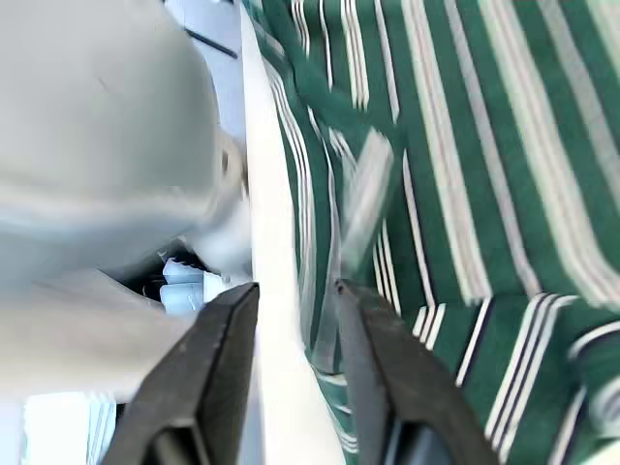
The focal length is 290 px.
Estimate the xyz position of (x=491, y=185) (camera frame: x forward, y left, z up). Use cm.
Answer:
(15.5, -9.7, 3.6)

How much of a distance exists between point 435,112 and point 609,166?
88 millimetres

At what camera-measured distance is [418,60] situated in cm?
18.3

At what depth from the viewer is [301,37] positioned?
230 mm

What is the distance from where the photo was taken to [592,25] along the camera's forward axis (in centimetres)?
14.6

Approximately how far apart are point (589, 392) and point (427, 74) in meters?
0.186

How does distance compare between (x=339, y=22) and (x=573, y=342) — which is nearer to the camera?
(x=573, y=342)

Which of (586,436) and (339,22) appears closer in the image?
(586,436)

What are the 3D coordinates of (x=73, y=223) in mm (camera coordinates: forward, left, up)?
(134, 107, 14)

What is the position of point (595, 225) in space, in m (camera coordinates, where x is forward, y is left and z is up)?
(0.141, -0.139, 0.013)

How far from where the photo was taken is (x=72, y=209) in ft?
0.433

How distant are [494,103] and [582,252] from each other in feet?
0.294

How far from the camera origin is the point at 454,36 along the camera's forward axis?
0.175m

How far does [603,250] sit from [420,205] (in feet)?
0.279

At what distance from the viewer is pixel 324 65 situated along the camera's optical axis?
21.7 cm

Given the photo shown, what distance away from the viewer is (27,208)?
0.394ft

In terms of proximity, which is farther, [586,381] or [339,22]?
[339,22]

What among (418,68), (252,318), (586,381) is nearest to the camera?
(252,318)

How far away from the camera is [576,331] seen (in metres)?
0.133

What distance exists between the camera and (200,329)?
68mm

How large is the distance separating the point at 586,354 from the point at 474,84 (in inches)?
5.84

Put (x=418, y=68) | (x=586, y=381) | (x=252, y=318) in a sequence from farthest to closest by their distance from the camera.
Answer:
(x=418, y=68) → (x=586, y=381) → (x=252, y=318)

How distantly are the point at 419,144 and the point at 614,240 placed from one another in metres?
0.104
